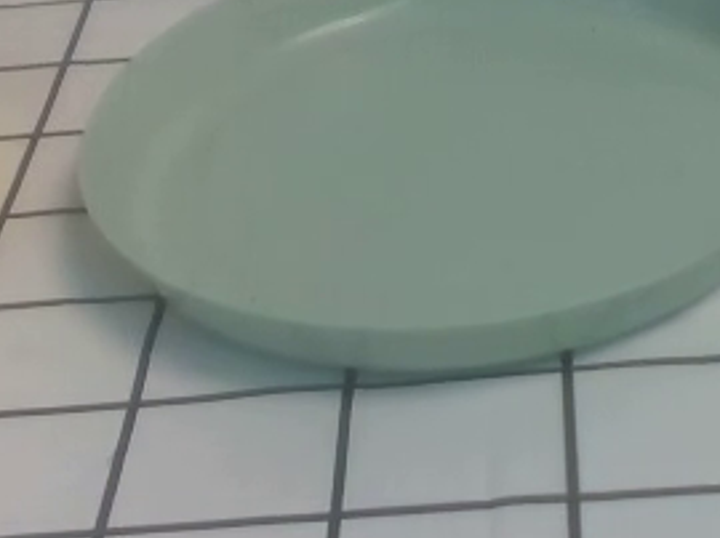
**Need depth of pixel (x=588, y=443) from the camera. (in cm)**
It's roughly 32.6 cm from the lens.

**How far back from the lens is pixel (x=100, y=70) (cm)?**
Estimated at 49.7 cm.

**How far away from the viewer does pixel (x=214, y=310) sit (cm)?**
It's about 35.2 cm away.

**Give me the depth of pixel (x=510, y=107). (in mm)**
Looks like 432 mm.

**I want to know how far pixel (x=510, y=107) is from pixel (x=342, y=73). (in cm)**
Straight line: 5.3 cm.

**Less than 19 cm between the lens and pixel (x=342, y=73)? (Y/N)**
N

